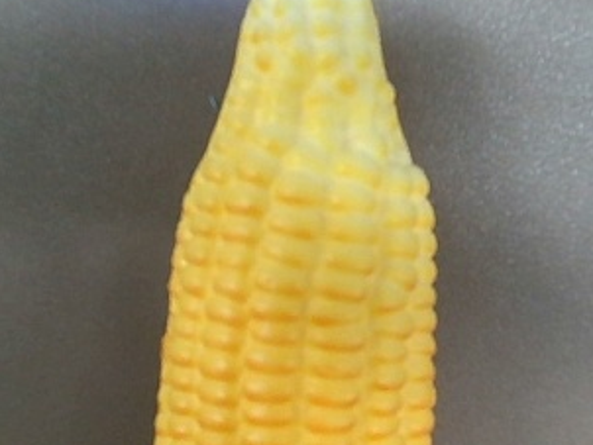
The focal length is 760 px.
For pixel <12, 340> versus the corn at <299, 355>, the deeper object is pixel <12, 340>.
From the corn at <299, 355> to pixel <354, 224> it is 20mm.
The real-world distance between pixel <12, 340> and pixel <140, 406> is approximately 28mm.
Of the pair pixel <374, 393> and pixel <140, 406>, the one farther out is pixel <140, 406>.
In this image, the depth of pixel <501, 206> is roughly 138mm.
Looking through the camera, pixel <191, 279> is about 114mm away.
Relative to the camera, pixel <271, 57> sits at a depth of 112mm.
